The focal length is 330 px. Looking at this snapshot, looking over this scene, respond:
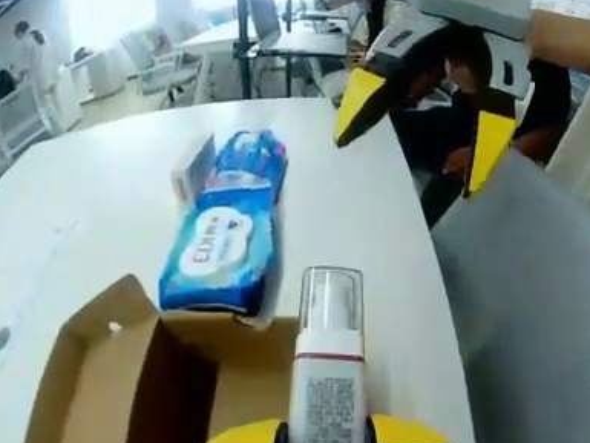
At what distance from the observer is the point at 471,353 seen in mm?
294

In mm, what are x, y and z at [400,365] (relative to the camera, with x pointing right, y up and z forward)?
(99, -134, 271)

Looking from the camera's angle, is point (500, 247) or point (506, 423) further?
point (500, 247)

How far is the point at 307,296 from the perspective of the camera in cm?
13.1

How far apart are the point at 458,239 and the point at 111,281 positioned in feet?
1.465

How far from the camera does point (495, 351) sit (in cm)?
26.4

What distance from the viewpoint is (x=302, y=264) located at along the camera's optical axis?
37.4 centimetres

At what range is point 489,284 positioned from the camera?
11.77 inches

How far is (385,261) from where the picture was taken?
0.370 metres

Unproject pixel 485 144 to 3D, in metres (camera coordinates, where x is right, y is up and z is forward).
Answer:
(0.089, 0.041, 0.134)

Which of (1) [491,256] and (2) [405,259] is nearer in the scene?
(1) [491,256]

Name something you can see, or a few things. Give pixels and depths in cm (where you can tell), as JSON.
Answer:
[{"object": "blue wipes pack", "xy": [218, 224], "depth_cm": 37.8}, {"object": "small carton", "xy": [192, 169], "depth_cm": 45.5}, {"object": "grey mesh chair", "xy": [560, 387]}, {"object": "white pump bottle", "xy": [327, 399], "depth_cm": 9.8}, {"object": "open brown shoe box", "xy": [115, 440], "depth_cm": 15.6}, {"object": "white table", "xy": [52, 250], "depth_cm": 43.0}]

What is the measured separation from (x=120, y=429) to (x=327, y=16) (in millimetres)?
1936

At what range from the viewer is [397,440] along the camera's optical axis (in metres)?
0.077

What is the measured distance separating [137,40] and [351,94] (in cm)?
322.4

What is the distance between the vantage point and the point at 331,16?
156.1 cm

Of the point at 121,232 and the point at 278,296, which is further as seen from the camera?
the point at 121,232

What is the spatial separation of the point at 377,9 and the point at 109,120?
2786mm
